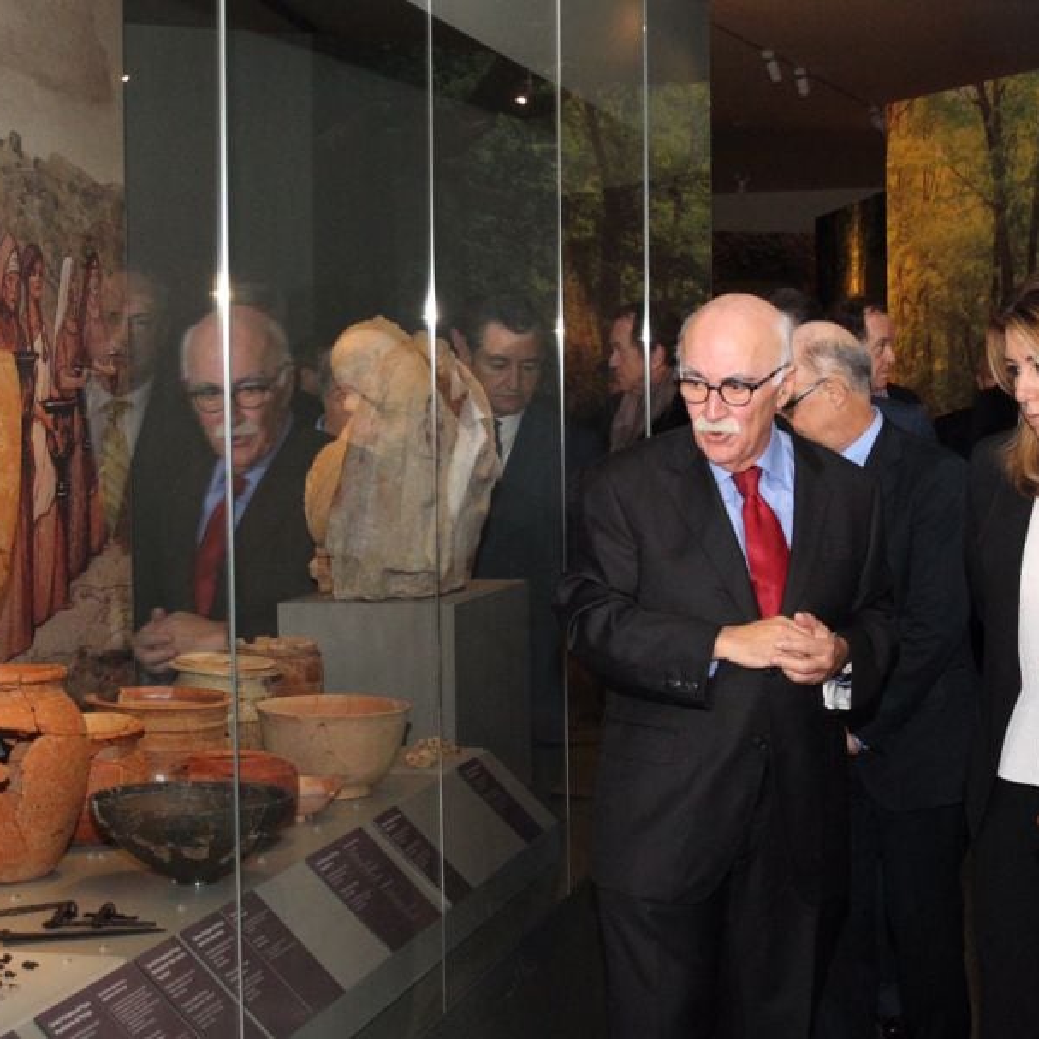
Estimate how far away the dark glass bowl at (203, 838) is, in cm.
323.2
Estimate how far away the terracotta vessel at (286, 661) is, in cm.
366.2
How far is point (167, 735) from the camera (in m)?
3.189
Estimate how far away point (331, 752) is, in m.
3.873
